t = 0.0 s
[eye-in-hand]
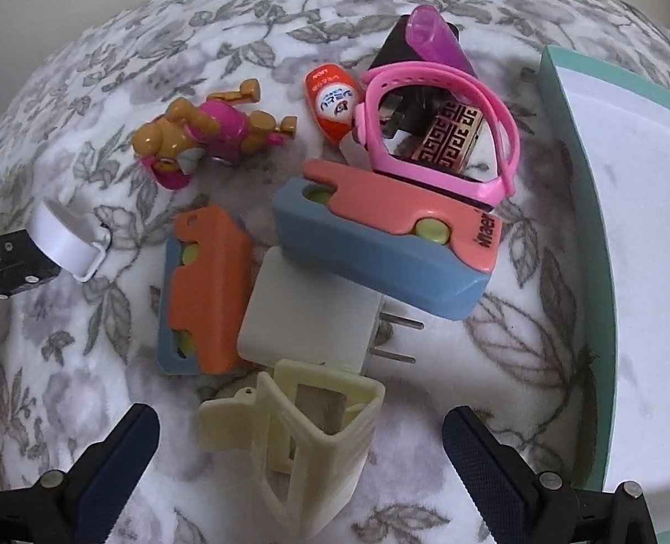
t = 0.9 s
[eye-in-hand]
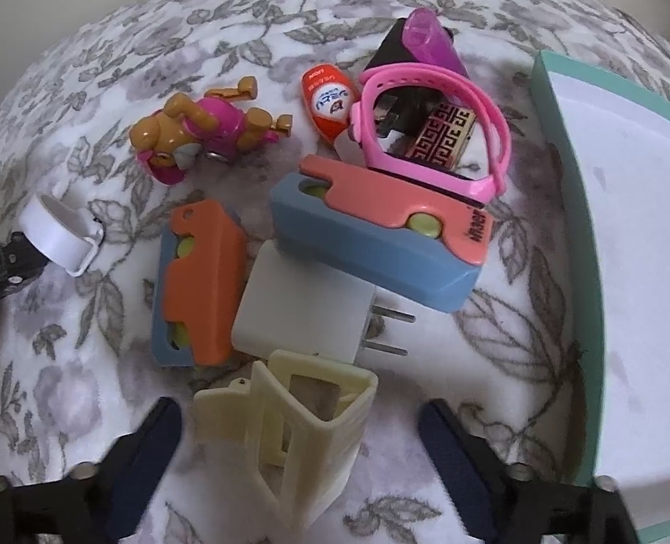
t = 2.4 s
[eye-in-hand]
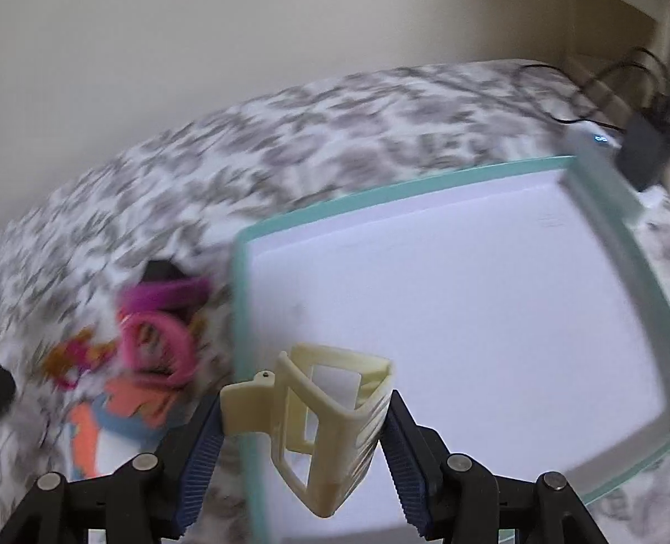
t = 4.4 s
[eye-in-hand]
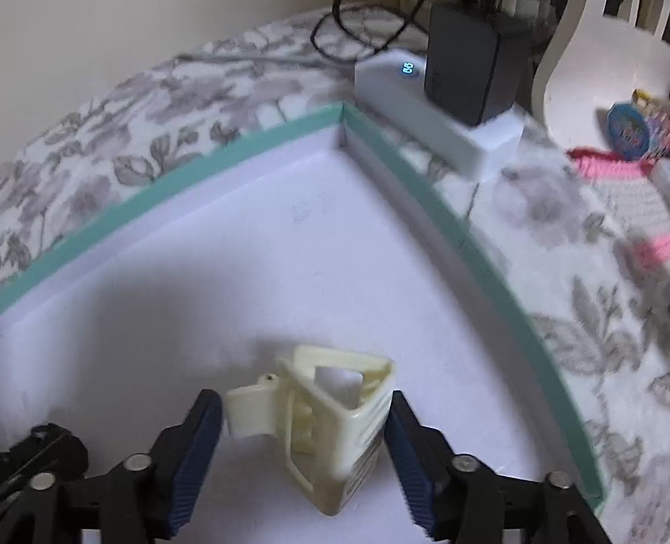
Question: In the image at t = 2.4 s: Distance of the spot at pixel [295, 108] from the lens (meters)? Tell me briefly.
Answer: Its depth is about 0.391 metres.

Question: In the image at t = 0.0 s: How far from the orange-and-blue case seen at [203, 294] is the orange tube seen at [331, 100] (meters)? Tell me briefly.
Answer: Somewhere around 0.105 metres.

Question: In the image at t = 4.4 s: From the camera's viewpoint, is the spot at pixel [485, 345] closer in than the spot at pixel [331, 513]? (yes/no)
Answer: no

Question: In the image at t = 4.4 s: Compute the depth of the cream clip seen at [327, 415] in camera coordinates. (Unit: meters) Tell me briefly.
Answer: It's about 0.083 metres away.

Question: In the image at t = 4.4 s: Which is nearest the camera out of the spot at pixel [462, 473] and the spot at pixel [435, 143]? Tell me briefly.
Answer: The spot at pixel [462, 473] is closer.

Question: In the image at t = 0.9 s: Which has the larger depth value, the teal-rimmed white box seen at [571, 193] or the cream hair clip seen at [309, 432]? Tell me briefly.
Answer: Looks like the teal-rimmed white box.

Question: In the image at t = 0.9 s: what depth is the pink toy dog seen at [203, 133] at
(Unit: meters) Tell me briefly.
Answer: Estimated at 0.143 metres.

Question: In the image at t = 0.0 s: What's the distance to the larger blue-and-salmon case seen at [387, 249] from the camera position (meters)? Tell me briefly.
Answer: I'd say 0.092 metres.

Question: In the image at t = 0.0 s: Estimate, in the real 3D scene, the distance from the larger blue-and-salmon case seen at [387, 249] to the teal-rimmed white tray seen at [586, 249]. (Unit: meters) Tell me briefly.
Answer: 0.090 metres

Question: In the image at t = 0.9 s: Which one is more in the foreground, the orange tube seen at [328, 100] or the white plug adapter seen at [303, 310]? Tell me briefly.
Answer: Should be the white plug adapter.

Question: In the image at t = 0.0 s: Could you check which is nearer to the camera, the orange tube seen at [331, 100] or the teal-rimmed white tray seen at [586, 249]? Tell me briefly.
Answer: the teal-rimmed white tray

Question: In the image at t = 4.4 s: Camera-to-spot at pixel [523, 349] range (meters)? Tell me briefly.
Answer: Depth: 0.121 metres.

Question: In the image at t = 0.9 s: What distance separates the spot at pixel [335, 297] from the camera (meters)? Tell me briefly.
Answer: Maybe 0.107 metres.

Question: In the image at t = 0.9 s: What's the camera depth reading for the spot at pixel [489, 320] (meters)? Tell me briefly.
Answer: About 0.124 metres from the camera.

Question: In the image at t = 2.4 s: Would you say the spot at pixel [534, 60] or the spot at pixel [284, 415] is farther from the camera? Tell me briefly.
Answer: The spot at pixel [534, 60], I'd say.

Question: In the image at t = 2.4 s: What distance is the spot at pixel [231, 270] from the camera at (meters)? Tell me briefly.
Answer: About 0.270 metres from the camera.

